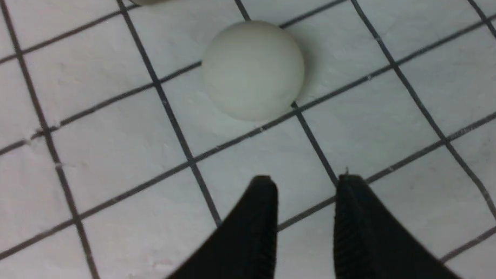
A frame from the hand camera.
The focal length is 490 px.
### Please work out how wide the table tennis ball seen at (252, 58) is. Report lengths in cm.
Just about 4.0 cm.

